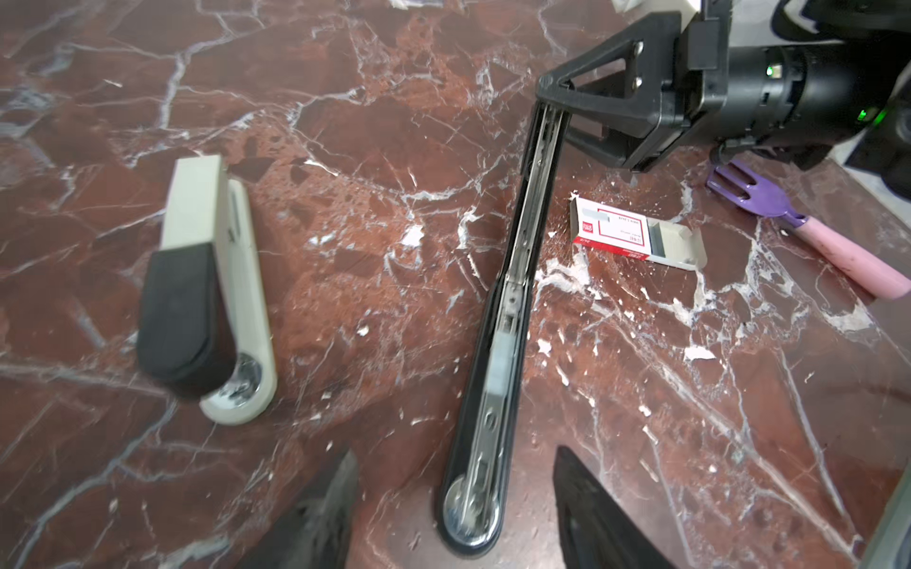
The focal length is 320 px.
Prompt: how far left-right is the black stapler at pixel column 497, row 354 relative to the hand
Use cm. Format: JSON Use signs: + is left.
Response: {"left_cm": -2.8}

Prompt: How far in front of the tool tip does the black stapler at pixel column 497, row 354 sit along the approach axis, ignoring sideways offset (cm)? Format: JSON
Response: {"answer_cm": 9.3}

